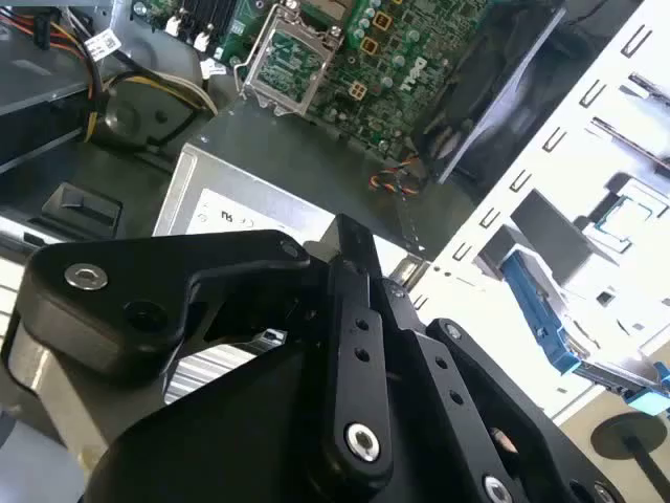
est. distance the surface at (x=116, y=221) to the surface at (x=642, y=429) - 246.2 cm
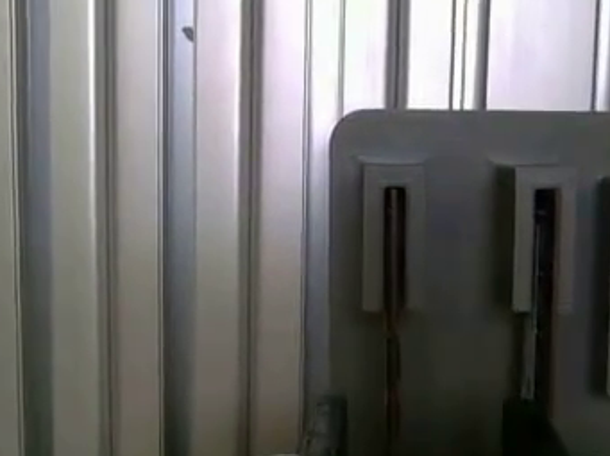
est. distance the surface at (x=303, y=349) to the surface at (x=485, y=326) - 5.1 cm
